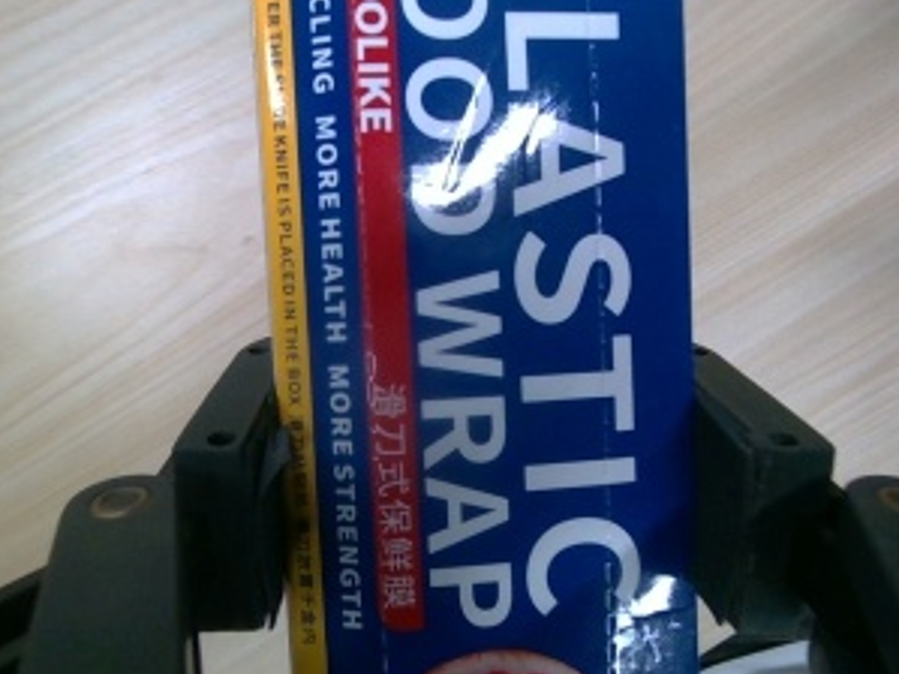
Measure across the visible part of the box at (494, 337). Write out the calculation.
Actual span ≈ 5.3 cm
Endpoints: (273, 342), (688, 333)
Span in pixels = √((688 - 273)² + (342 - 333)²) = 415 px
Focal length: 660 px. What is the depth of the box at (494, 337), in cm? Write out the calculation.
Distance from the camera = focal length · actual span / span in pixels = 660 · 5.3 / 415 = 8.4 cm
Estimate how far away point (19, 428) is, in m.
0.207
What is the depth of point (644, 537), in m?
0.084
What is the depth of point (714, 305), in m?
0.239
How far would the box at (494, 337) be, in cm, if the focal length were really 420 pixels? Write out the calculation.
Distance from the camera = focal length · actual span / span in pixels = 420 · 5.3 / 415 = 5.4 cm
